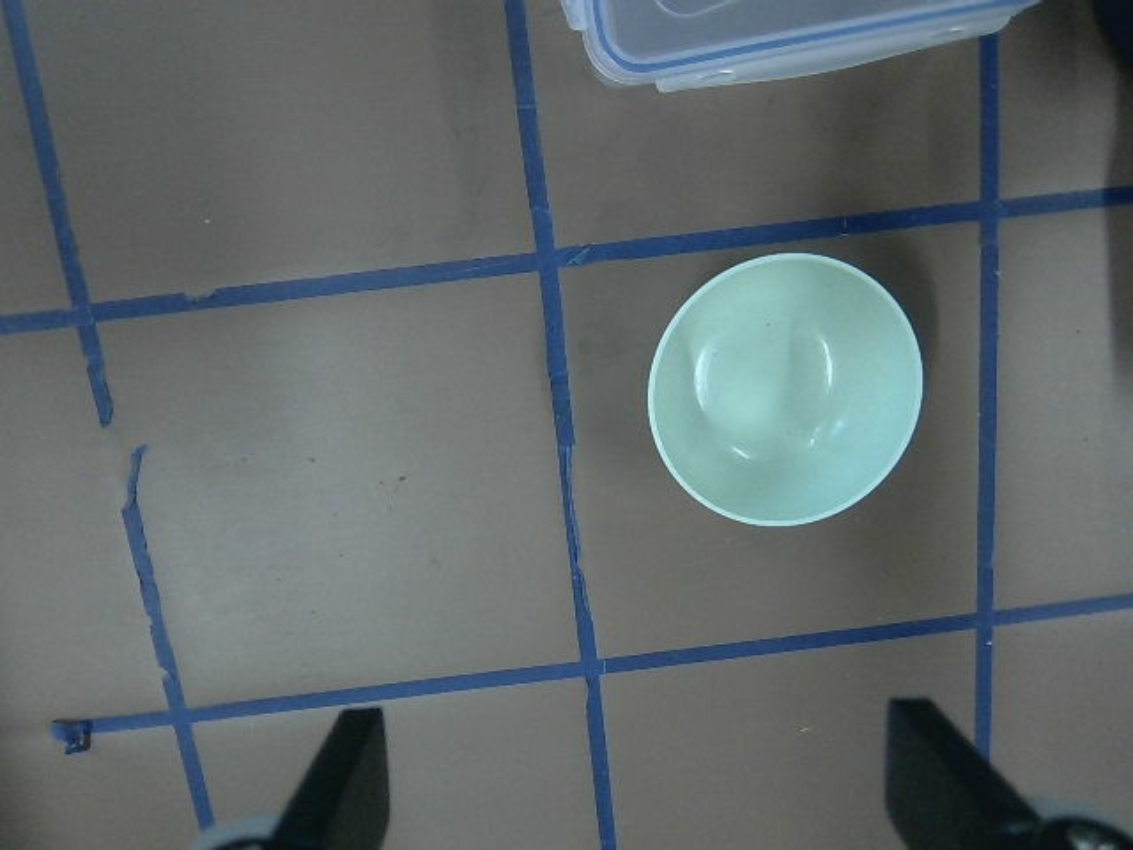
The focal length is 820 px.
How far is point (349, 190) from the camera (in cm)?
42.3
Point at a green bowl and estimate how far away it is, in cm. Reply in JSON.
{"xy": [785, 376], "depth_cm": 45.0}
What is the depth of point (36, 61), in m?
0.404
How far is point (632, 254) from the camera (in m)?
0.436
